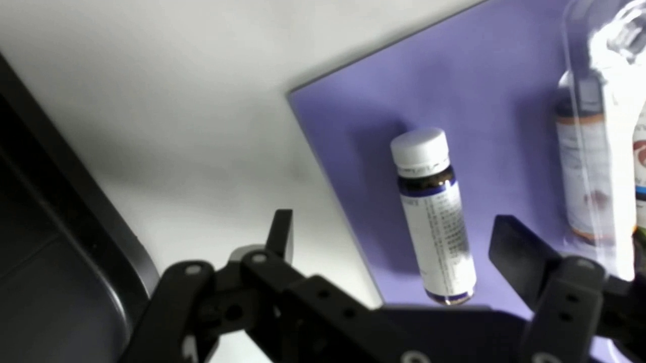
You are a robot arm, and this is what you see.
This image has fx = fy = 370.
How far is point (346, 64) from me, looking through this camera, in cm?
It's 15.1 cm away.
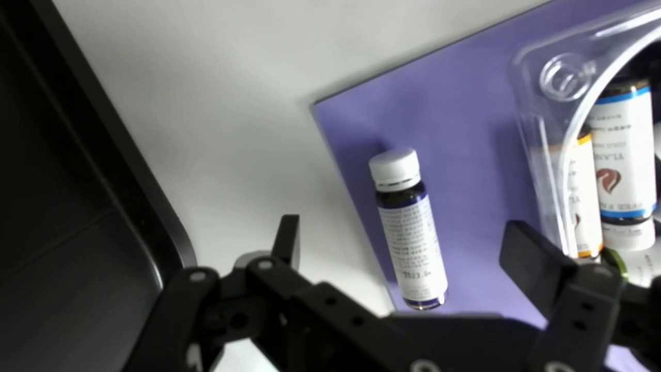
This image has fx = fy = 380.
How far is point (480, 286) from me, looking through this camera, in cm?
It's 20.2 cm away.
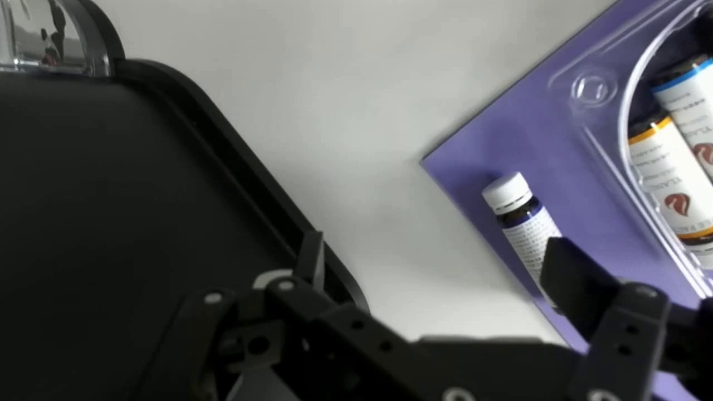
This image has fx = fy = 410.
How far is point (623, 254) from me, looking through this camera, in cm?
It's 21.6 cm away.
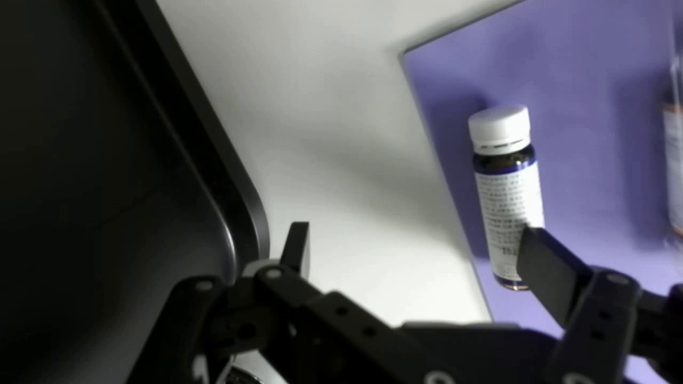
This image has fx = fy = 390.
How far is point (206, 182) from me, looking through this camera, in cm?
It's 19.4 cm away.
